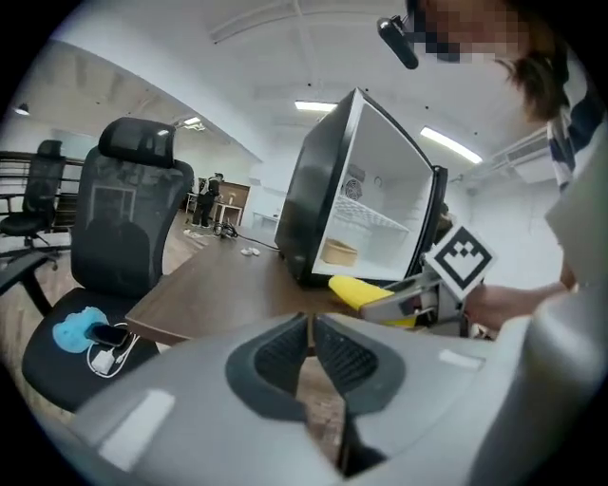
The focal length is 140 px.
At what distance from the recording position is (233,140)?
2521 mm

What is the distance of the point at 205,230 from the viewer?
3.258 m

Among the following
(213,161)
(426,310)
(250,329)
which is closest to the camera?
(250,329)

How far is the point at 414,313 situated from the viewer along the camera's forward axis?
0.471ft

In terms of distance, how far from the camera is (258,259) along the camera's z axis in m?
0.412

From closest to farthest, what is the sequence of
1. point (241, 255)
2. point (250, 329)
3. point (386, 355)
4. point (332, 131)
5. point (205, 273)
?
1. point (386, 355)
2. point (250, 329)
3. point (205, 273)
4. point (332, 131)
5. point (241, 255)

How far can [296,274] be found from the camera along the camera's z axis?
1.038 feet

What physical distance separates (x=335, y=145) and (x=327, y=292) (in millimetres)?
332

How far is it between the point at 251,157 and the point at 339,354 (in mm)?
4423

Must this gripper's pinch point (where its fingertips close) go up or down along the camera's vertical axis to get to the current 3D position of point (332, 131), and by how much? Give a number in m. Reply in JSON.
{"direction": "up", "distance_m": 0.326}

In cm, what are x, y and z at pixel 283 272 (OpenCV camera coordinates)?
(-6.3, 8.4, 37.2)

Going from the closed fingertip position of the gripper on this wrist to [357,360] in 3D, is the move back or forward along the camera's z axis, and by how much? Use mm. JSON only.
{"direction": "back", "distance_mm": 50}

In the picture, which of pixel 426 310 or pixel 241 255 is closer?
pixel 426 310

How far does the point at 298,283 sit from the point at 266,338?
0.267 metres

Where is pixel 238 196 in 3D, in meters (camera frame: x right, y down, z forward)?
(-2.025, -1.351, 3.912)

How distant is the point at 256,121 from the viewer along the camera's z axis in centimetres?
284.2

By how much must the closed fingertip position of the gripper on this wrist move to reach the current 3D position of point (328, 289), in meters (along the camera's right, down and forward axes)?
(0.044, 0.067, 0.231)

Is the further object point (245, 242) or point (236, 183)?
point (236, 183)

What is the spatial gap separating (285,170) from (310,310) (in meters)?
4.241

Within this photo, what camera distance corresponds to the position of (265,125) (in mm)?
3172

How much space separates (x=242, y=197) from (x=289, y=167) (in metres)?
1.628

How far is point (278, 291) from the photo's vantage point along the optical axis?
275mm

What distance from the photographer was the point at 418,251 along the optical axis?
0.439 meters

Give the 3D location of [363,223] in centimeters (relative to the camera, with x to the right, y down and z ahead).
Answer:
(24.3, -7.8, 59.8)

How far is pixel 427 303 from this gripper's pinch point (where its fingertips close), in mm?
141

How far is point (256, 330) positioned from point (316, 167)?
0.364 meters

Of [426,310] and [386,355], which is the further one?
[426,310]
